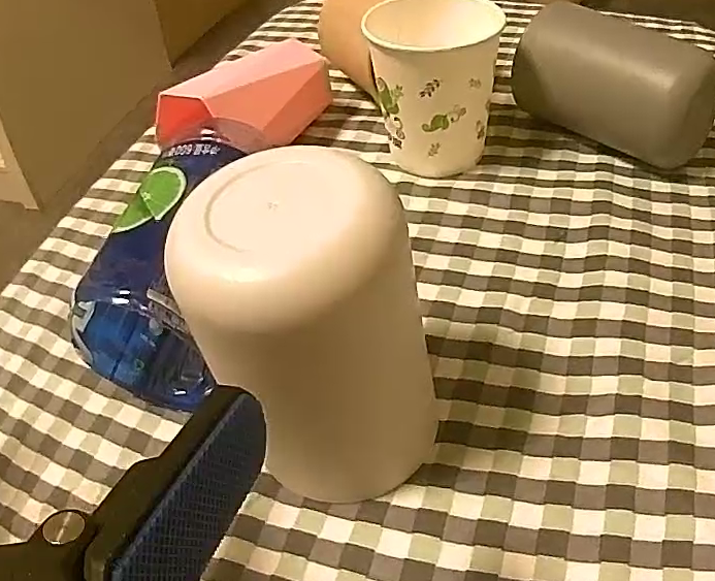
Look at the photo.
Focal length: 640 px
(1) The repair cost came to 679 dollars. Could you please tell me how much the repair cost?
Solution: The repair cost 679 dollars.
(2) Find the difference in distance from the camera, the paper cup at 434,91 versus the surface at 631,477. Report lengths in inches. Round it. Number only.
Solution: 4
(3) Which is farther away in this picture, the white cup at 305,333 or the grey cup at 615,96?
Solution: grey cup
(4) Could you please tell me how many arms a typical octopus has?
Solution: A typical octopus has eight arms.
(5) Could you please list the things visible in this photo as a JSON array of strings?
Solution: ["upside-down pale cup", "paper cup with a green print", "grey cup lying on its side", "blue bottle with a lime picture", "pink faceted object", "tan rounded object", "checked tablecloth", "black and blue gripper finger"]
(6) Camera distance of the checked tablecloth at 584,447 in inches? Round it. Number only.
Solution: 8
(7) Find the depth of the surface at 227,572. Report lengths in inches. Round it. Number only.
Solution: 8
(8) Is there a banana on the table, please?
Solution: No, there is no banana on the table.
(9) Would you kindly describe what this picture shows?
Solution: A gripper finger reaches towards several cups, a blue bottle and a pink object on a surface covered with a checked cloth.
